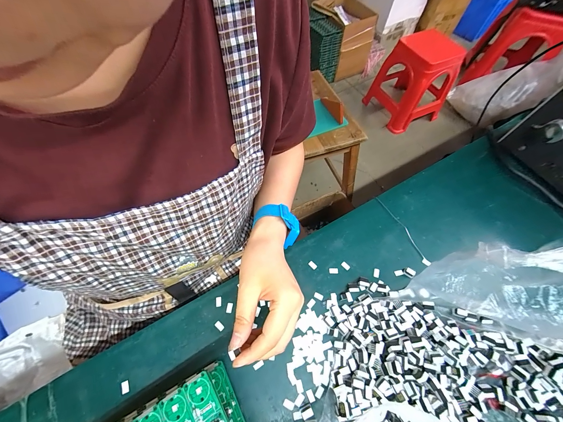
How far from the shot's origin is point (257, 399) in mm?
263

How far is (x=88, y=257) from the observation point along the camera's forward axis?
0.214 meters

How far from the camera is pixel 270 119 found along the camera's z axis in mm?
238

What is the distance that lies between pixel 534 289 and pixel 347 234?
196mm

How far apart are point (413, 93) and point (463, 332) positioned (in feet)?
4.070

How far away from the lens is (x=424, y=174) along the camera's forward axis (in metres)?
0.414

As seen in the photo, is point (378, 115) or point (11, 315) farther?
point (378, 115)

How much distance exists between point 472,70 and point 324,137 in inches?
52.13

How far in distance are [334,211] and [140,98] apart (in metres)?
0.897

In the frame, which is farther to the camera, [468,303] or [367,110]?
[367,110]

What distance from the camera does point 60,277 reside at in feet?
0.703

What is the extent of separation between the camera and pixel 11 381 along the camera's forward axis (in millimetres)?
554

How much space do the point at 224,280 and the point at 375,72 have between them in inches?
67.78

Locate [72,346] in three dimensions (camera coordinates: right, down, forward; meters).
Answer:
(-0.329, 0.214, 0.378)

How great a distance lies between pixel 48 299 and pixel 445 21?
2.598 metres

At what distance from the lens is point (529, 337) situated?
0.886 ft

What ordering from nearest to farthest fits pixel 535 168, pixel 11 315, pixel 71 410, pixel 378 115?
pixel 71 410 → pixel 535 168 → pixel 11 315 → pixel 378 115

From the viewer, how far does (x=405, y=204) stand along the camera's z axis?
1.246 ft

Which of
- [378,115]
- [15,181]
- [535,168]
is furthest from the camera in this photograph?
[378,115]

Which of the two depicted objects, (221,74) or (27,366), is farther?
(27,366)

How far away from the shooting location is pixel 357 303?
301 millimetres

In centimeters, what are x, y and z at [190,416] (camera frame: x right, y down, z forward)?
(-7.6, 17.2, 20.0)

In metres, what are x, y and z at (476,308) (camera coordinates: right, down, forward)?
(0.214, 0.107, 0.262)
